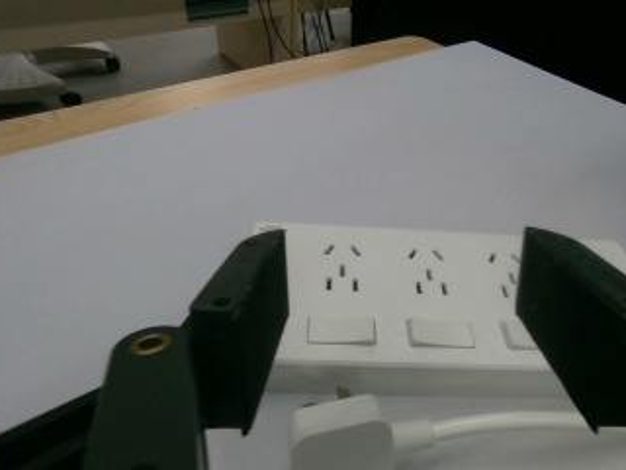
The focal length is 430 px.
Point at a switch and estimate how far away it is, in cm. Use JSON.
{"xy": [435, 333], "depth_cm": 18.8}
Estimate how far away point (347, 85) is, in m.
0.432
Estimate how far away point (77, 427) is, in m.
0.063
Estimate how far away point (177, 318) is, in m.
0.210
